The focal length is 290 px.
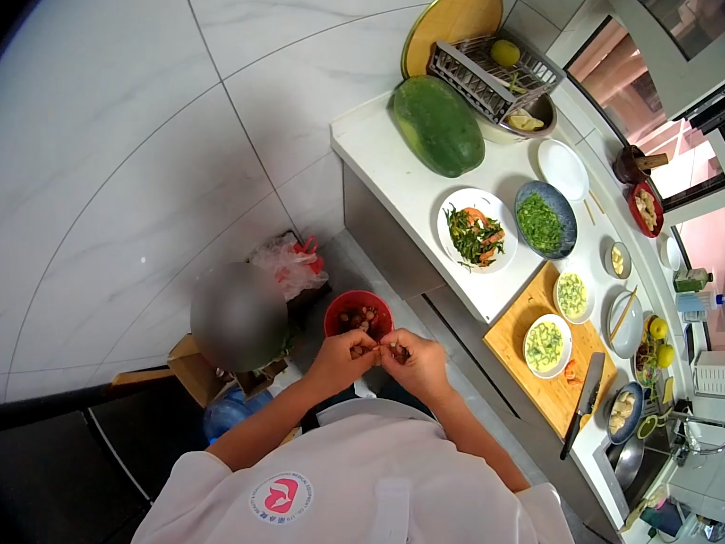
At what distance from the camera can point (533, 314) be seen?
0.59 meters

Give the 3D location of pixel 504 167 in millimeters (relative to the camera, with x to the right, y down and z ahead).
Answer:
(381, -290, 685)

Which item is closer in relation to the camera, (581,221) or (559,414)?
(559,414)

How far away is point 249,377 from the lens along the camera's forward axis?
4.058 ft

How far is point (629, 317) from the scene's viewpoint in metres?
0.59

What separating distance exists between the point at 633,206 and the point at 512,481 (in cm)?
81.8

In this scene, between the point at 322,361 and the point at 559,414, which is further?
the point at 559,414

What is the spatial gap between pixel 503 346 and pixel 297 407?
45.3 centimetres

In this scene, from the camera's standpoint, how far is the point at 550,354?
55.4cm

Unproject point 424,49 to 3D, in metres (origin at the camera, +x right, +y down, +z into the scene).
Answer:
(0.129, -0.515, 0.514)

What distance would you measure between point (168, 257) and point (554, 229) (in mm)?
921

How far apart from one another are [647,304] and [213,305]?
1660mm

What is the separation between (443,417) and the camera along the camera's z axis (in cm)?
37.8

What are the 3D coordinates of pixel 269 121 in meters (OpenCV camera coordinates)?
(-0.185, -0.292, 0.490)

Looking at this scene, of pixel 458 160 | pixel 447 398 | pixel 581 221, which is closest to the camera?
pixel 447 398

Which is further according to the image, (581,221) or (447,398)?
(581,221)

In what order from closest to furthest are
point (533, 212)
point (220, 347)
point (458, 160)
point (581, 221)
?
point (458, 160) → point (533, 212) → point (581, 221) → point (220, 347)

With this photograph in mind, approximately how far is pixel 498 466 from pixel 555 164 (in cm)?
75.8

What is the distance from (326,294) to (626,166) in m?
1.45

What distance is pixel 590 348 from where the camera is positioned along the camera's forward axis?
59.4 centimetres

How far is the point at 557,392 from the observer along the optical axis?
0.57 meters

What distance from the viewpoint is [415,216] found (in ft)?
2.13

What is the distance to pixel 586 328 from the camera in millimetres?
600
